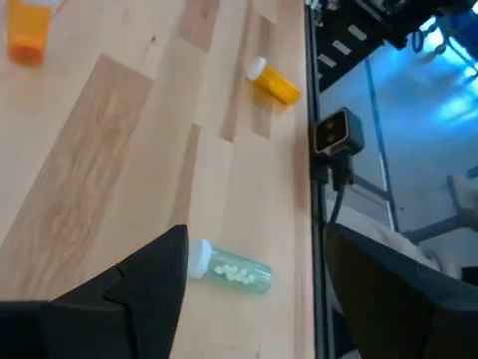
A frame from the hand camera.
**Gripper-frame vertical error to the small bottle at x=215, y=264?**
down by 7.3 cm

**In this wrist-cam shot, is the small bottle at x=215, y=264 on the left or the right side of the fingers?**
left

